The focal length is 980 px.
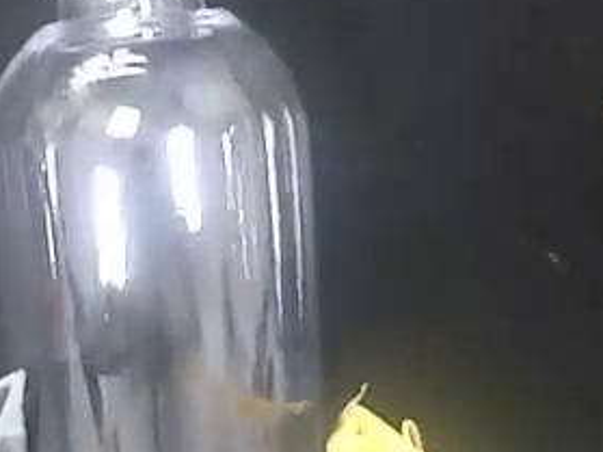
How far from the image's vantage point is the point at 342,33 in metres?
0.16

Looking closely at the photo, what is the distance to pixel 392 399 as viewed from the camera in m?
0.17

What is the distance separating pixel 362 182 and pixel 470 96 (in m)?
0.02

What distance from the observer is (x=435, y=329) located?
16.9cm

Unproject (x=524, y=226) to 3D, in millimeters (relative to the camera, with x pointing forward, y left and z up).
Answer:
(170, -36, 0)

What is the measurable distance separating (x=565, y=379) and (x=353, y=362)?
0.04 meters

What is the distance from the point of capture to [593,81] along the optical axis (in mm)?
168

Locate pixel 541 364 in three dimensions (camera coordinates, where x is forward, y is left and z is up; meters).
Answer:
(0.173, -0.040, -0.023)

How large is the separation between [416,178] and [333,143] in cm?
1.5

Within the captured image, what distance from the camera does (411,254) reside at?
16.7cm

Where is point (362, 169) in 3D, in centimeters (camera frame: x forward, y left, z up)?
(16.4, -1.0, 0.9)

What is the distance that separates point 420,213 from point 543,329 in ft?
0.10

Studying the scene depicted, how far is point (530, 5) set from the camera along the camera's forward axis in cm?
16.5

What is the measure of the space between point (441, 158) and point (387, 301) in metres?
0.03

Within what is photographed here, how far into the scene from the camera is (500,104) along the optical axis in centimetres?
16.6

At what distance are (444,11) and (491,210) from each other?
3.3cm

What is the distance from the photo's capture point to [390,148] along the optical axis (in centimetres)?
16.4

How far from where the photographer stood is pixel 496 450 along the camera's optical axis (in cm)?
17.3
